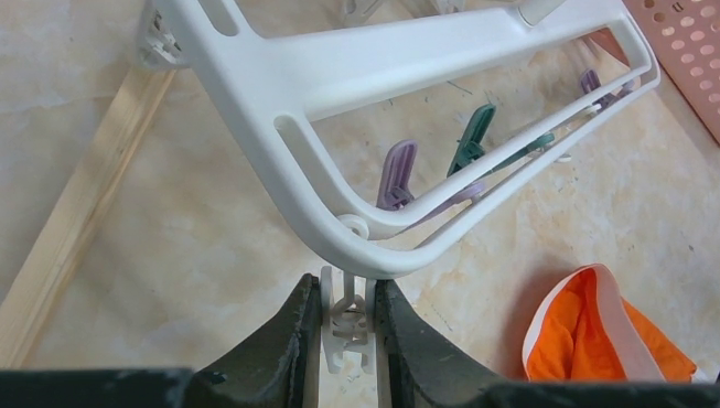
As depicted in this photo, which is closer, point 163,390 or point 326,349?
point 163,390

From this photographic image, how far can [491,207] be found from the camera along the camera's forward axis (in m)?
0.163

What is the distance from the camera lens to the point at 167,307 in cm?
22.6

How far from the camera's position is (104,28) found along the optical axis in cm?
23.8

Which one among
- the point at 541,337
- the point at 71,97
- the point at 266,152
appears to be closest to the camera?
the point at 266,152

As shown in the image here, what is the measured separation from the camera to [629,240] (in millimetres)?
379

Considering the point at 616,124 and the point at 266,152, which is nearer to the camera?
the point at 266,152

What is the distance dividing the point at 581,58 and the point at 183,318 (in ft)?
1.172

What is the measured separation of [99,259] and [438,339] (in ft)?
0.604

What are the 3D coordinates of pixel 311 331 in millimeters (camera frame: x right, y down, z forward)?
(-12, 31, 113)

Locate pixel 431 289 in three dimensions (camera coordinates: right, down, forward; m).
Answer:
(0.044, 0.053, 0.292)

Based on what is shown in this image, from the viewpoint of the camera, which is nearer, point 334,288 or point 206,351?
point 334,288

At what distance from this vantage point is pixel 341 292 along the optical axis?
0.471ft

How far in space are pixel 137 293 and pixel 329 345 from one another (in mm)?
123

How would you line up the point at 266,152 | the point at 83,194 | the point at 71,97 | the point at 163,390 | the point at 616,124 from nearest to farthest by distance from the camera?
1. the point at 163,390
2. the point at 266,152
3. the point at 83,194
4. the point at 71,97
5. the point at 616,124

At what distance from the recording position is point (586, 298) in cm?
33.2

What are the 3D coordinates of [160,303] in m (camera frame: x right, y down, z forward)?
(-0.096, 0.048, 0.225)

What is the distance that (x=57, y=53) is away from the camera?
0.227 metres

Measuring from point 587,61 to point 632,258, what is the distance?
163 millimetres

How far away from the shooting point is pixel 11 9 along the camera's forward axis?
222 mm

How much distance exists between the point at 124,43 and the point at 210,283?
0.129m

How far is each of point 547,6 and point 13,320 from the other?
0.847 feet

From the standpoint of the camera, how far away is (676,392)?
32 millimetres
